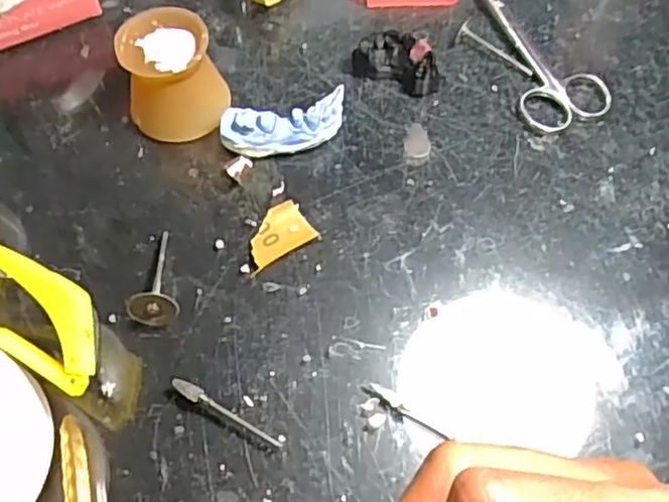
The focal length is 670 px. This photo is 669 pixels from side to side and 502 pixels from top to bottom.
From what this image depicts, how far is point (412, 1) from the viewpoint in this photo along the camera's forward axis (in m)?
0.39

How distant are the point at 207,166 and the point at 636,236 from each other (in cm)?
21.2

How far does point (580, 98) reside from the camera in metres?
0.36

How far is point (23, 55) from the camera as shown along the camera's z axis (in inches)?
14.98

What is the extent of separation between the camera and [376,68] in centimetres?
36.1

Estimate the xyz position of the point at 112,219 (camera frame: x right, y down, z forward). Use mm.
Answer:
(-107, -15, 326)

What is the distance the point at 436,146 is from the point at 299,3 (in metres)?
0.13

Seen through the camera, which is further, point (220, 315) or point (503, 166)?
point (503, 166)

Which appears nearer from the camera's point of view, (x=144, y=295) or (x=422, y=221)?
(x=144, y=295)

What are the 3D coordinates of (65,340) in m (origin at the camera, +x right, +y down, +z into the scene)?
(-0.103, 0.034, 0.259)

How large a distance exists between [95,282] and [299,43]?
0.575ft

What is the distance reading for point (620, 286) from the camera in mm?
305

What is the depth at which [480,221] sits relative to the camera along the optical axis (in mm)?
324

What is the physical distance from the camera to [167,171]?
341mm

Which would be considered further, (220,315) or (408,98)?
(408,98)

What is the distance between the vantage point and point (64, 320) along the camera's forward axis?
10.22 inches

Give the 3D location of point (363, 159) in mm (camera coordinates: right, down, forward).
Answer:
(15, -46, 343)

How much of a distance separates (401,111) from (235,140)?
91 mm

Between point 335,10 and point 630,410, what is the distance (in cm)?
26.6

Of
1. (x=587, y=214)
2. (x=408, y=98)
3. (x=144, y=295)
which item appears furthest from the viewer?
(x=408, y=98)

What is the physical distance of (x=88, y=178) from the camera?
33.8 cm

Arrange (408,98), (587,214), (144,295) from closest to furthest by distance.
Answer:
(144,295)
(587,214)
(408,98)

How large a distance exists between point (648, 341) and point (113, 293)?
0.24 m
